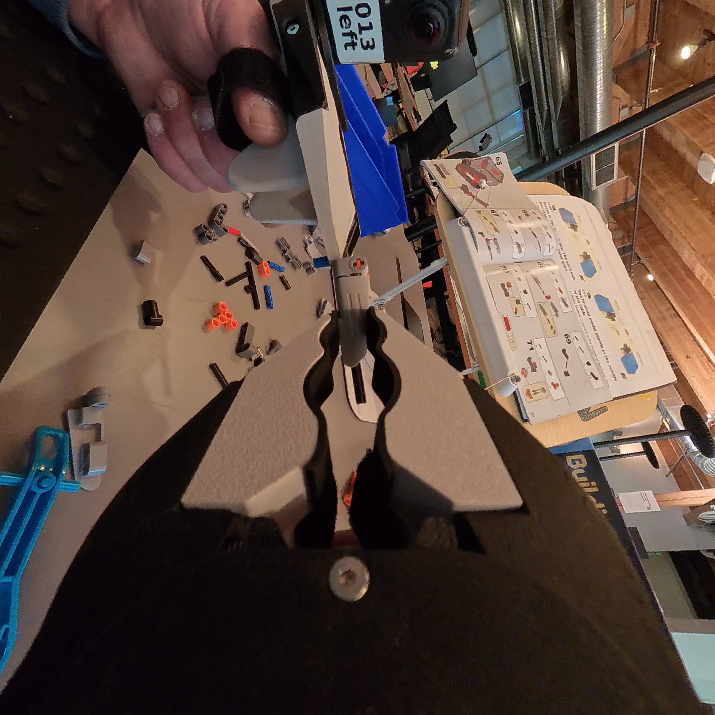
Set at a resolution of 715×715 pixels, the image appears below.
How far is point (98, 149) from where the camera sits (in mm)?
194

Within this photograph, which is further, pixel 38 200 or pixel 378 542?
pixel 378 542

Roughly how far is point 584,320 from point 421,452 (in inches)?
17.44

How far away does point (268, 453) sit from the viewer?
73 mm

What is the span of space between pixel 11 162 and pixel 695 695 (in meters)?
0.267

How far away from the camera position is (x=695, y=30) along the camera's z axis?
3.371 meters

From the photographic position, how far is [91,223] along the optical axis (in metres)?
0.186

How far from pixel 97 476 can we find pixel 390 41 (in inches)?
11.38

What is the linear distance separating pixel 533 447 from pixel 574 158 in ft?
4.185

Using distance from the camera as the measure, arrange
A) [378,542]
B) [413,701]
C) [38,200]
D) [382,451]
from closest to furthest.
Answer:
[413,701] < [382,451] < [38,200] < [378,542]

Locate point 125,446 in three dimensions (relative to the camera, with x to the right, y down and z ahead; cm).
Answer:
(-12.5, 4.7, 18.2)

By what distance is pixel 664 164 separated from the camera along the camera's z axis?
4.729m

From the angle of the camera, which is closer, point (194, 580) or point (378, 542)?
point (194, 580)

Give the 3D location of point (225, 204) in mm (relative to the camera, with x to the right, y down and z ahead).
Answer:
(-118, -138, 296)

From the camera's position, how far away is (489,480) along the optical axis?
0.069m

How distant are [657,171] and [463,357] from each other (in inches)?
209.04

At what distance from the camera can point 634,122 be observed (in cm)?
93.7

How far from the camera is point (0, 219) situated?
0.471 feet

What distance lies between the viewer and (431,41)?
191mm

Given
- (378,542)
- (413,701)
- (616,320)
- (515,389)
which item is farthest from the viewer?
(616,320)

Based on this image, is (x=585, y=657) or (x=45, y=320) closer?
(x=585, y=657)

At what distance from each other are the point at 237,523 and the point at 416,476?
0.035 metres

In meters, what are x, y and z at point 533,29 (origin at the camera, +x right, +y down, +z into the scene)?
(2.544, -4.743, 4.745)
